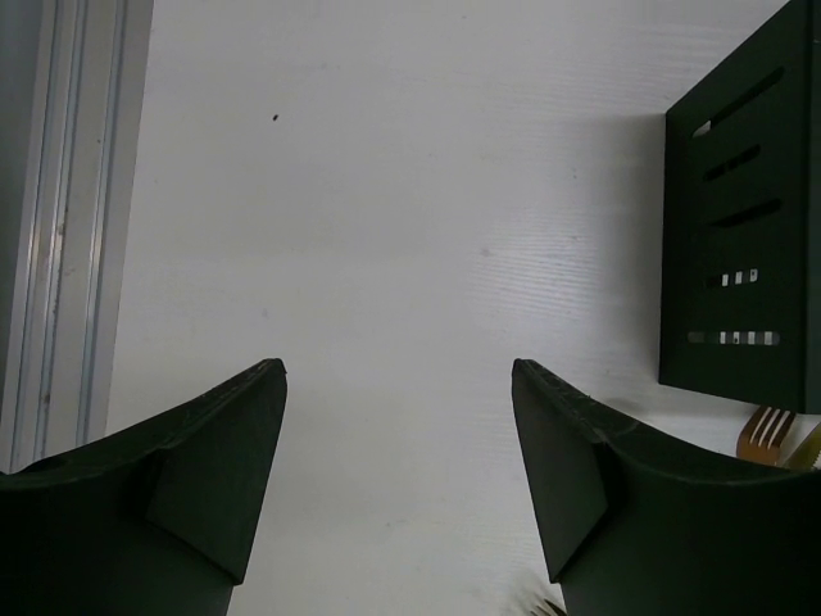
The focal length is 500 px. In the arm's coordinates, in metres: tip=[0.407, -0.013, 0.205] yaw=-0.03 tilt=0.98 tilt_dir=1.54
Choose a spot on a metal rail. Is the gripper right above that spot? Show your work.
Metal rail: at (58, 218)
Spot straight below the gripper: (407, 365)
Error right in the picture ≈ -0.257 m
Error up in the picture ≈ 0.110 m
Picture right, in the arm's axes = (cos(yaw), sin(yaw)) = (cos(-0.03), sin(-0.03)) = (1.000, -0.030)
Picture up, in the arm's axes = (-sin(yaw), cos(yaw)) = (0.030, 1.000)
Move = error right × picture right + error up × picture up = -0.257 × (1.000, -0.030) + 0.110 × (0.030, 1.000) = (-0.254, 0.118) m
Target = tip + move = (0.407, -0.013) + (-0.254, 0.118) = (0.153, 0.105) m
Length of the move = √((-0.254)² + 0.118²) = 0.280 m
Lined up (within 0.02 m)? 0.280 ≥ 0.02, so no
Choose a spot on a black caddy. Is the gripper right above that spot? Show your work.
Black caddy: at (751, 218)
Spot straight below the gripper: (407, 365)
Error right in the picture ≈ 0.176 m
Error up in the picture ≈ 0.072 m
Picture right, in the arm's axes = (cos(yaw), sin(yaw)) = (cos(-0.03), sin(-0.03)) = (1.000, -0.030)
Picture up, in the arm's axes = (-sin(yaw), cos(yaw)) = (0.030, 1.000)
Move = error right × picture right + error up × picture up = 0.176 × (1.000, -0.030) + 0.072 × (0.030, 1.000) = (0.178, 0.067) m
Target = tip + move = (0.407, -0.013) + (0.178, 0.067) = (0.585, 0.054) m
Length of the move = √(0.178² + 0.067²) = 0.190 m
Lined up (within 0.02 m)? 0.190 ≥ 0.02, so no
